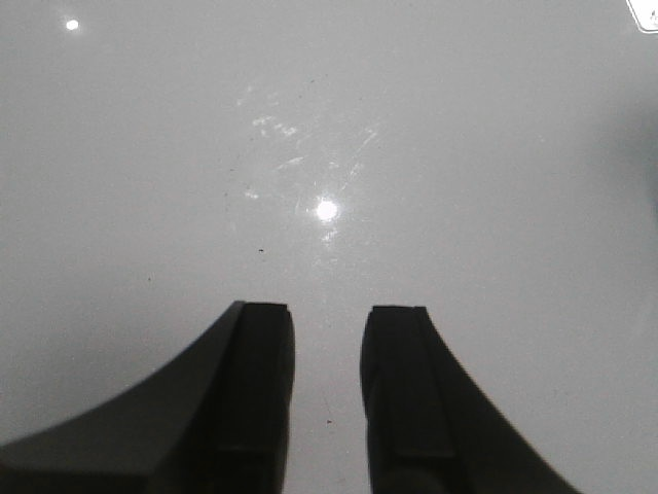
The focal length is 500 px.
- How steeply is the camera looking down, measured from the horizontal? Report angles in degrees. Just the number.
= 63
